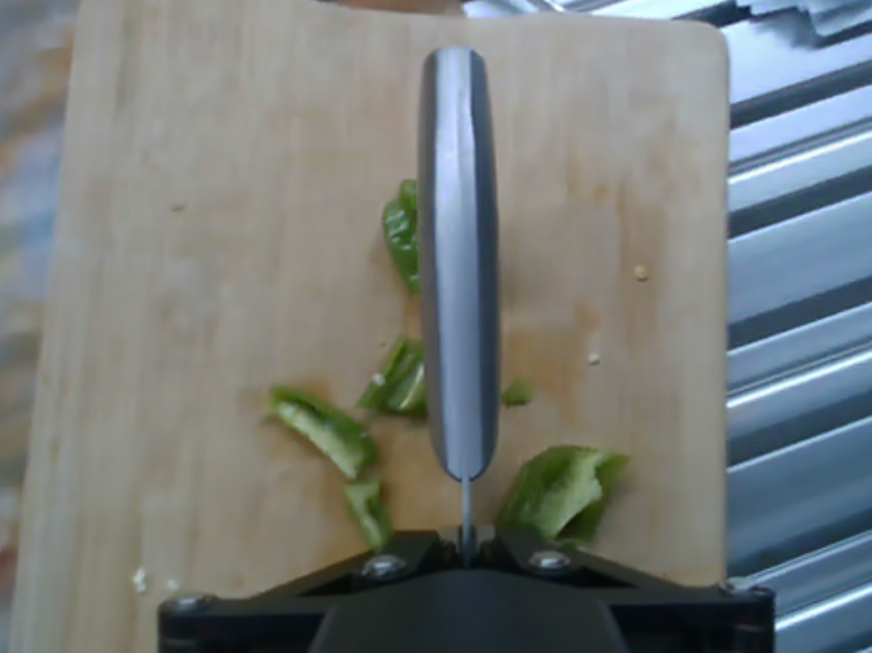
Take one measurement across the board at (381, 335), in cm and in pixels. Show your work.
Actual size ≈ 23.4 cm
Edges: (47, 313), (724, 358)
Size in pixels = sqrt((724 - 47)^2 + (358 - 313)^2) = 678 px
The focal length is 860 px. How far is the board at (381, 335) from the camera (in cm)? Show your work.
Depth = focal length * actual size / size in pixels = 860 * 23.4 / 678 = 29.7 cm
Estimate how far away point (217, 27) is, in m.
0.31
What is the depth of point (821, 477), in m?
0.32
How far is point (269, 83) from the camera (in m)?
0.31
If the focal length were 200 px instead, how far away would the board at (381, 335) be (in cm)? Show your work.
Depth = focal length * actual size / size in pixels = 200 * 23.4 / 678 = 6.9 cm
